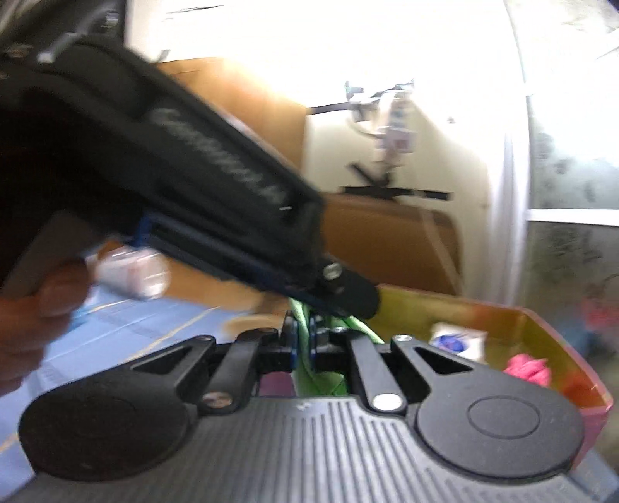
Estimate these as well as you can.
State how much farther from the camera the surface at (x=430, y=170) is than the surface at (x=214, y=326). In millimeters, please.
166 mm
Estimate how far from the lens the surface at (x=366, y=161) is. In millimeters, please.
549 mm
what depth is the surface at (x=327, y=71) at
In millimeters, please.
531 mm
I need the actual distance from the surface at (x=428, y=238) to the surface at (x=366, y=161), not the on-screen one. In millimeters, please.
198 mm
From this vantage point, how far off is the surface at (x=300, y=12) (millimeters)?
518 mm
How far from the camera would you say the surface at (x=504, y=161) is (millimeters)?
486 mm
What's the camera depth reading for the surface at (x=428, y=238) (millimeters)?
499 mm
